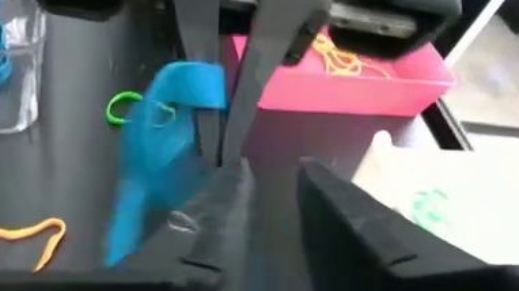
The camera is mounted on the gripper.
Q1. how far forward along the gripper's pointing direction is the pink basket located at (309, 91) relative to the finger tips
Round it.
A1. 37 cm.

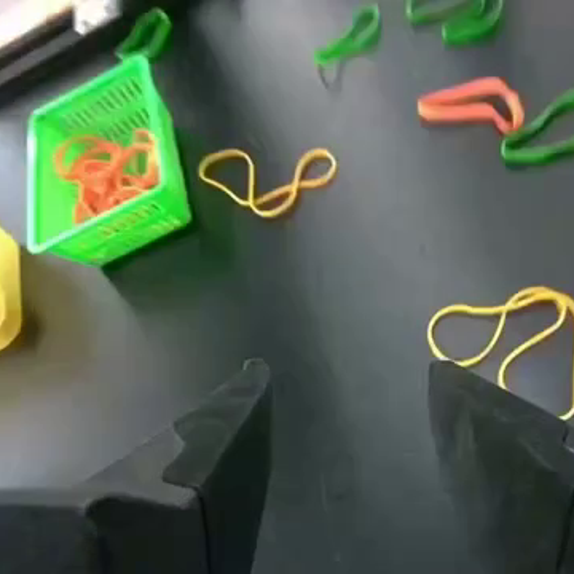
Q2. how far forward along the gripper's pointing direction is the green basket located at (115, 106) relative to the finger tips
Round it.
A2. 37 cm.

